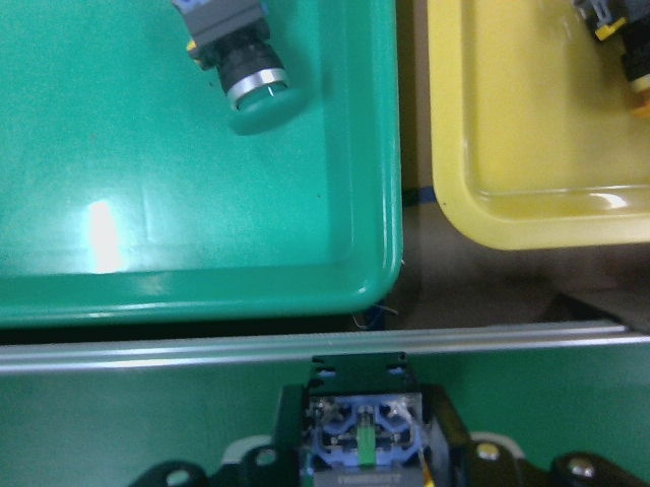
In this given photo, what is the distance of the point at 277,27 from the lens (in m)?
0.230

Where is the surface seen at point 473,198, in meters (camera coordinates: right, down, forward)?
(0.067, -0.021, 0.215)

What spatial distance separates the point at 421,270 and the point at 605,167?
107mm

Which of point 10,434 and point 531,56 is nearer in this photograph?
point 10,434

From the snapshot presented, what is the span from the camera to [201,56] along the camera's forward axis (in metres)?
0.210

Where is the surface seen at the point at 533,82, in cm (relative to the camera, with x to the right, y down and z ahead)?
(10.2, -8.0, 23.4)

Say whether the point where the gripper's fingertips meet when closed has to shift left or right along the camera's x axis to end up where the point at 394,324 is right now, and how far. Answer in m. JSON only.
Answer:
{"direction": "right", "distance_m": 0.024}

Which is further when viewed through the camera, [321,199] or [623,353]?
[321,199]

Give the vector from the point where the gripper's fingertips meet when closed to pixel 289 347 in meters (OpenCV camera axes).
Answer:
(-0.027, -0.016, 0.030)

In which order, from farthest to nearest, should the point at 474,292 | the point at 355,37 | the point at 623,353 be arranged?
the point at 474,292 → the point at 355,37 → the point at 623,353

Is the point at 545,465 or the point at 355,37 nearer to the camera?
the point at 545,465

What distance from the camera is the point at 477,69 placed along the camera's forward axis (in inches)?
9.12

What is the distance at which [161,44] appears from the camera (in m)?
0.229

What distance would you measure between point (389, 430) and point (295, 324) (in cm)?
11.2

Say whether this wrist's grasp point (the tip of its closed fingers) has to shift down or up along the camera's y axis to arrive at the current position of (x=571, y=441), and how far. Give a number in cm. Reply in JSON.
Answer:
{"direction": "down", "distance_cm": 2.2}

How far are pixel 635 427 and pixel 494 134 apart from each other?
14.3 cm

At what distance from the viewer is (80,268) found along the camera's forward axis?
9.56 inches

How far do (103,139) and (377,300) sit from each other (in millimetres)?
157

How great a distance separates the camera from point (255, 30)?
20.8 cm

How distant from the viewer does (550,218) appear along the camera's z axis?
0.705 ft

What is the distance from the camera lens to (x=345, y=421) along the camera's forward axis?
130 mm

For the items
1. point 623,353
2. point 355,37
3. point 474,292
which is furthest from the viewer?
point 474,292

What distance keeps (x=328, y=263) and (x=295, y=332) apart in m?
0.039

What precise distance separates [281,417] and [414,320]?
0.137 meters

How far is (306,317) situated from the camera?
23.1cm

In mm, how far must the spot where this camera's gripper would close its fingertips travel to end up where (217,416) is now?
61

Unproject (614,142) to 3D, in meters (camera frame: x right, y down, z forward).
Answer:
(0.146, -0.051, 0.239)
